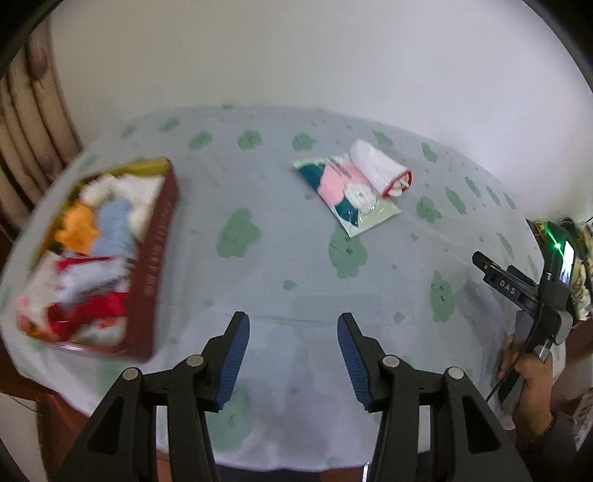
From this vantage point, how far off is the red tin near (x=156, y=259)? about 19.7 cm
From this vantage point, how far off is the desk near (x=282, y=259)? about 23.3 cm
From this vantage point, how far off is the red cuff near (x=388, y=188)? about 26.4 cm
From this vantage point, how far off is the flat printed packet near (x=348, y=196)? about 26.6 cm
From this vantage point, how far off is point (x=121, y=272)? about 15.4 cm
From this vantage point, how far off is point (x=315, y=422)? about 14.9 cm
